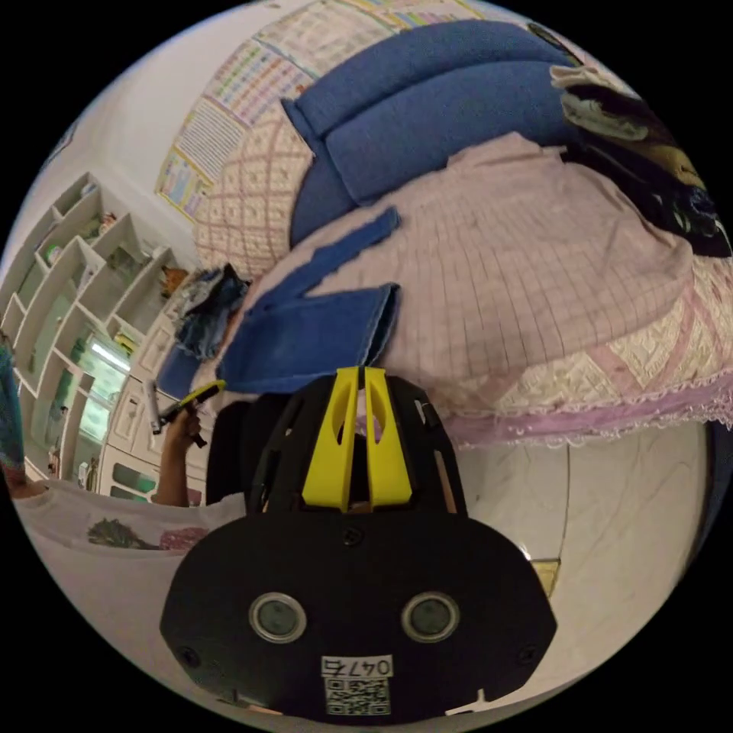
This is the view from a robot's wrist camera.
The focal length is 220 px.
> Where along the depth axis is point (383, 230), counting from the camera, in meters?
0.541 m
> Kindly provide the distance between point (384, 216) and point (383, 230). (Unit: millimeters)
100 mm
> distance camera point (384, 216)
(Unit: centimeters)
58.3 cm
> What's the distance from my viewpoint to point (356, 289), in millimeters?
478 mm
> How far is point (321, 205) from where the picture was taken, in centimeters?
84.0 cm
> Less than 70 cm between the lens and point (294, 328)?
yes
